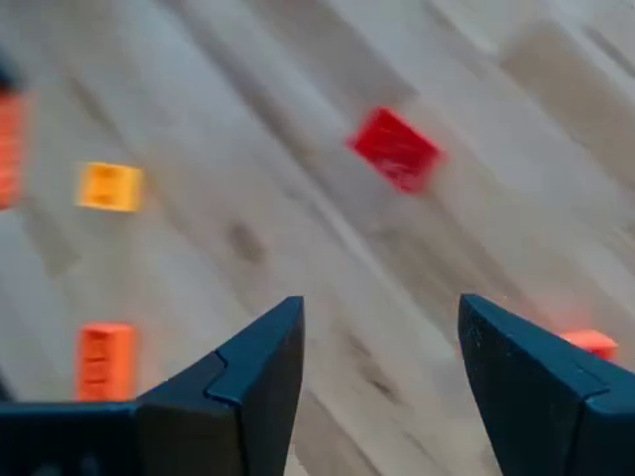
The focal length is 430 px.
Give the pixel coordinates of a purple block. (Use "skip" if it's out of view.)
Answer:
skip
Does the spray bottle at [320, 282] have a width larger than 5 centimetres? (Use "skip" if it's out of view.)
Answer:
skip
